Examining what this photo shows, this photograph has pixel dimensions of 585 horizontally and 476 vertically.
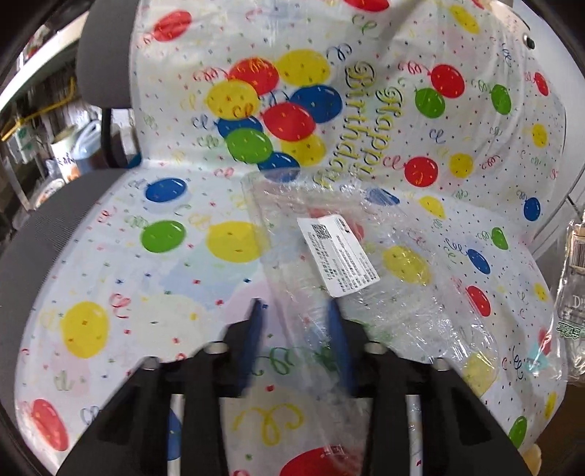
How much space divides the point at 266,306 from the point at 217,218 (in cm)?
9.3

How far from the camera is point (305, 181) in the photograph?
24.4cm

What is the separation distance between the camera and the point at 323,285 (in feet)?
0.473

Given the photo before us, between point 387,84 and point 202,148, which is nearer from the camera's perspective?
point 387,84

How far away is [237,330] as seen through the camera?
89mm

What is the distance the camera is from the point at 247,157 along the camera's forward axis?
23.8 centimetres

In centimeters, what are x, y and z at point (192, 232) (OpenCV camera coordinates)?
(-8.3, -1.4, 17.0)

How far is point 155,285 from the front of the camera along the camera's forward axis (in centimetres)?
13.4

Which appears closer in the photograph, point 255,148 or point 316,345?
point 316,345

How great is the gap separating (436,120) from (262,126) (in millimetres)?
197

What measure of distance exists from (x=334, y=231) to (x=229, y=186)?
0.124 metres

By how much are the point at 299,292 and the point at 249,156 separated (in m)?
0.172

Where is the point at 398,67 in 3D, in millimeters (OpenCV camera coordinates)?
(103, -180, 151)

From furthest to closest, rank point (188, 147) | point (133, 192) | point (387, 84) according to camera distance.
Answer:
point (188, 147) → point (133, 192) → point (387, 84)

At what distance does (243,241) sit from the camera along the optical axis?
0.169 metres

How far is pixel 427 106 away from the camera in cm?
17.7

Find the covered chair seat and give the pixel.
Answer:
(48, 227)

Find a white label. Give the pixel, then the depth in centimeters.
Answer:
(338, 254), 14.6 centimeters

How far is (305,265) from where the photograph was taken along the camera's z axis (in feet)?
0.512
